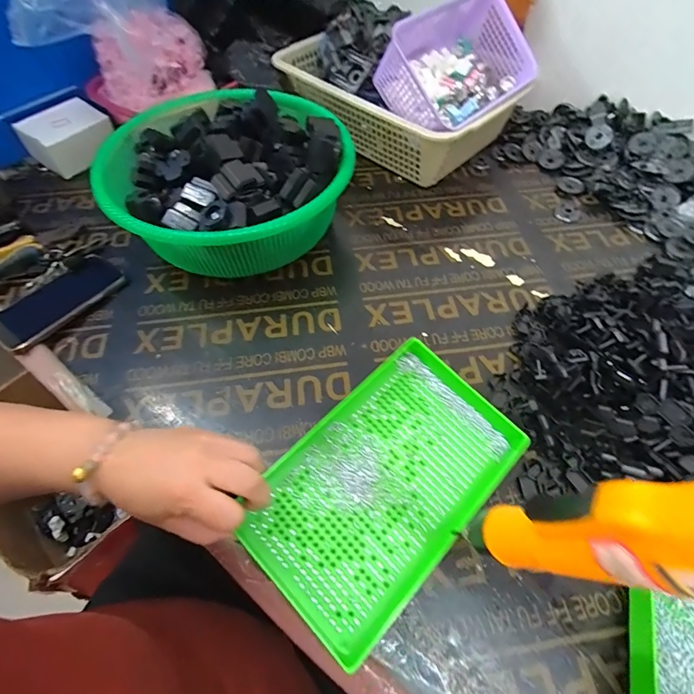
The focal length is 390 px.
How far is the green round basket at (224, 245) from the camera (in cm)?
55.6
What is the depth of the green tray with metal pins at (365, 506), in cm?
35.6
